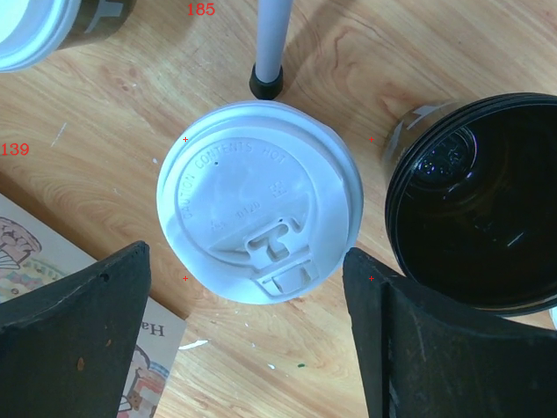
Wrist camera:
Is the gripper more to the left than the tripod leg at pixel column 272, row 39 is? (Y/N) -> Y
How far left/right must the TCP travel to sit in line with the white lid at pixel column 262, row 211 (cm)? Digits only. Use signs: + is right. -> 0.7
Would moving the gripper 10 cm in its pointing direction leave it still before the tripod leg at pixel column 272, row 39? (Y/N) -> N
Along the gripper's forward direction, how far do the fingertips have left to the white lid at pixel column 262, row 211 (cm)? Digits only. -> 1.6
